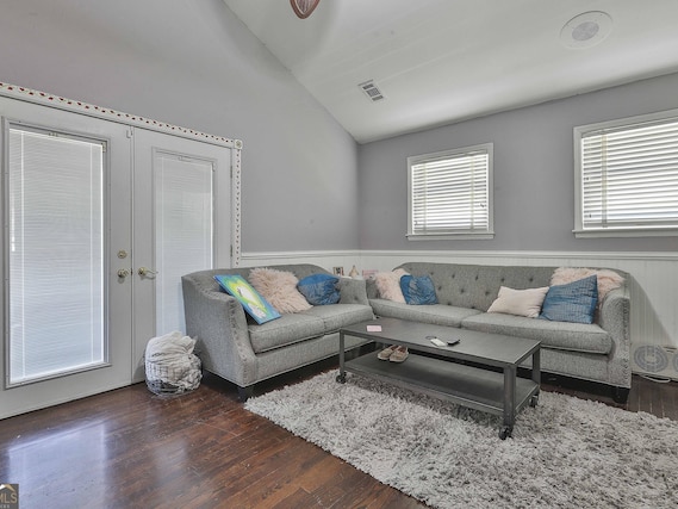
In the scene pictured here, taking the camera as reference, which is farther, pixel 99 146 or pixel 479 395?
pixel 99 146

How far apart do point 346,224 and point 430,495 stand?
12.0 feet

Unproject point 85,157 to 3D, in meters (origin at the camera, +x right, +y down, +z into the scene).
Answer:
(-1.79, -0.68, 2.50)

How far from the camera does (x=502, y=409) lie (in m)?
2.00

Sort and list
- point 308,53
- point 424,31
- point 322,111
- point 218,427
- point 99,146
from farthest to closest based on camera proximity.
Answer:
point 322,111 → point 308,53 → point 424,31 → point 99,146 → point 218,427

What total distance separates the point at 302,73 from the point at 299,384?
128 inches

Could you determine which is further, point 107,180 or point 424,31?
point 424,31

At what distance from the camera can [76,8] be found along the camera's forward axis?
7.95 feet

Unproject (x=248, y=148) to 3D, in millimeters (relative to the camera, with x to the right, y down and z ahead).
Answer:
(-911, -1062, 3609)

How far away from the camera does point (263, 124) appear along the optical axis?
376cm

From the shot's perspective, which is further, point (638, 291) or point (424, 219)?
point (424, 219)

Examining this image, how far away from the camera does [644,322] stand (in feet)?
10.5

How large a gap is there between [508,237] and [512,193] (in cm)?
46

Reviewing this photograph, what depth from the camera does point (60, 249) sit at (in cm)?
238

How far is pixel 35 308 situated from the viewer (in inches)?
89.8

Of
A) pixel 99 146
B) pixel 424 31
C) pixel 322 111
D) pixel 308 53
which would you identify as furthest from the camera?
pixel 322 111

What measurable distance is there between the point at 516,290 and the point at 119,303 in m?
3.38

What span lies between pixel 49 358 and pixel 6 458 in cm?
73

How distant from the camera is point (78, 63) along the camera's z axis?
96.3 inches

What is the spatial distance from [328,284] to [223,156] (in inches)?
61.8

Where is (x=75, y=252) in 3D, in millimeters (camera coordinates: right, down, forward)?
(-1832, -17, 2454)

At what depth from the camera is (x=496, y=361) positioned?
2.00 meters

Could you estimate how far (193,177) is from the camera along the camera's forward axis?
3.15 meters
